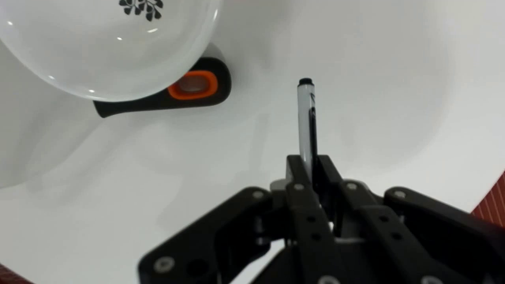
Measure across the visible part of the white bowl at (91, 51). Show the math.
True span ≈ 11.1 cm
Edges: (10, 51), (204, 51)
Apparent span = 204 - 10 = 194 px
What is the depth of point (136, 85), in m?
0.185
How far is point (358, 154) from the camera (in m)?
0.251
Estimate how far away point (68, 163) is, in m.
0.264
